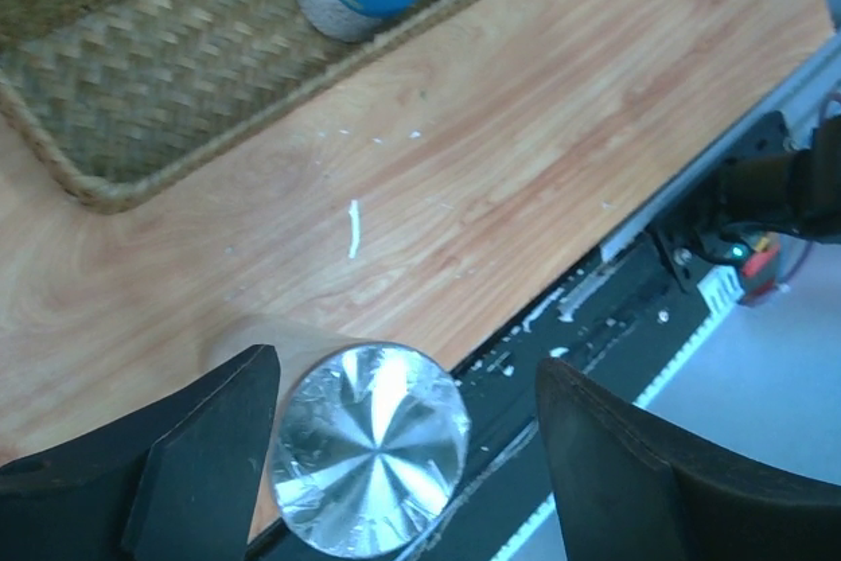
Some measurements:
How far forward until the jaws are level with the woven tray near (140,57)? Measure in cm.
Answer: 18.5 cm
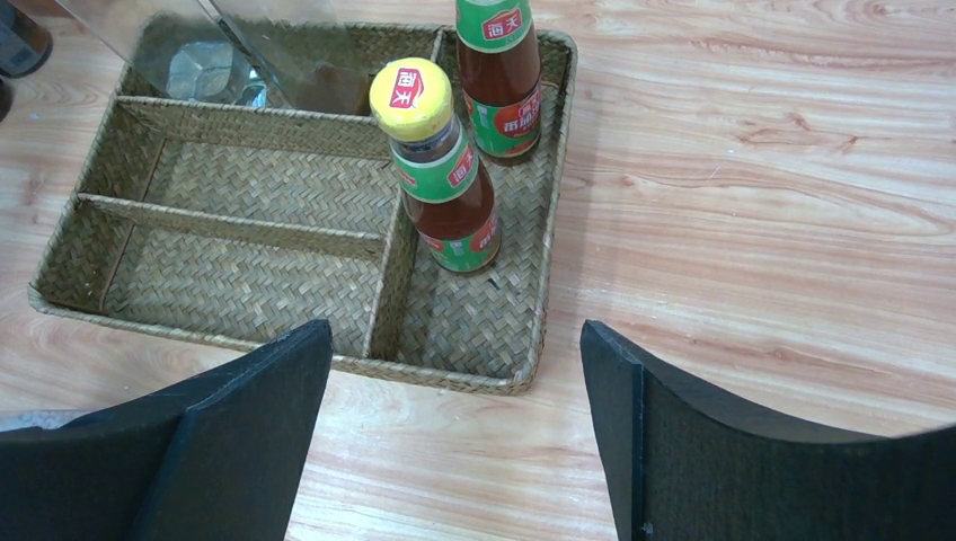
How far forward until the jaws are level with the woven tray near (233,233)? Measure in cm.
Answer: 17.8 cm
